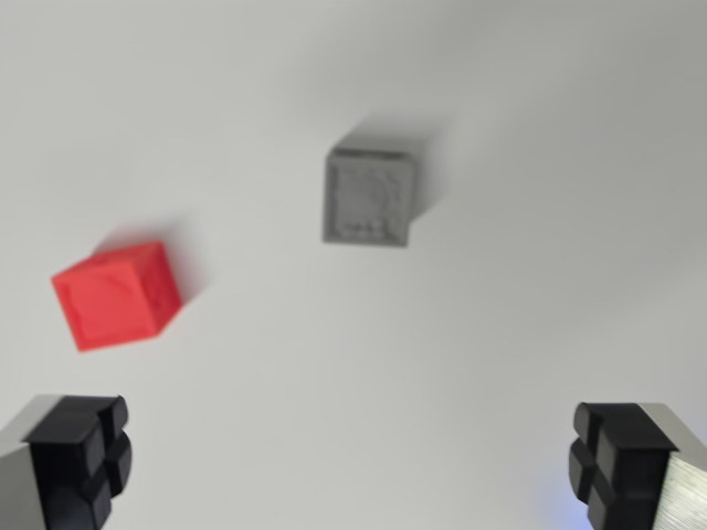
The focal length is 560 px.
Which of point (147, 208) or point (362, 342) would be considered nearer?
point (147, 208)

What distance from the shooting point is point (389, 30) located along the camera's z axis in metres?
0.358

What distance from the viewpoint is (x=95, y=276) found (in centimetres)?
35.7

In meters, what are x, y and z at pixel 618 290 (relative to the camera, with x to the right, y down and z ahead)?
(0.185, 0.018, 0.408)

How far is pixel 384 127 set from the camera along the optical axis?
14.77 inches

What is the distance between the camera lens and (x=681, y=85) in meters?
0.365

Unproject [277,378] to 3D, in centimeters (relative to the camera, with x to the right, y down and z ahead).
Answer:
(-6.5, 8.6, 43.4)

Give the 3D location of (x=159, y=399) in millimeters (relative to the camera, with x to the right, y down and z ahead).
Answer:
(-159, 104, 441)

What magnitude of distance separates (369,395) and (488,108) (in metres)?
0.229

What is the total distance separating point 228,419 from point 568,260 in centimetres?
28.7

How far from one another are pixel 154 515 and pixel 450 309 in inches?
12.02

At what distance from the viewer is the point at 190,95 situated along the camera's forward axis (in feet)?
1.219

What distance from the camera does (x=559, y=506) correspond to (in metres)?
0.465

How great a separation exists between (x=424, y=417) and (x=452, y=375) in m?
0.042

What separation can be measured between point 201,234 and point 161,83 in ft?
0.340

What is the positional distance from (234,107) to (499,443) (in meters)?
0.323

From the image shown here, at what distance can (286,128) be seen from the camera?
0.377m

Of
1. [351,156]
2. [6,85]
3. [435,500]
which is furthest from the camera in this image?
[435,500]

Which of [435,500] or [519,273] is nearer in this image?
[519,273]

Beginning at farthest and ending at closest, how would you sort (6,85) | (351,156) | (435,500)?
1. (435,500)
2. (6,85)
3. (351,156)

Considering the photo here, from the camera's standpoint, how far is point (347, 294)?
1.350ft

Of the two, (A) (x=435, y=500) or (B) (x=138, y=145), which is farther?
(A) (x=435, y=500)

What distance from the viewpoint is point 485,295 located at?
41.0cm
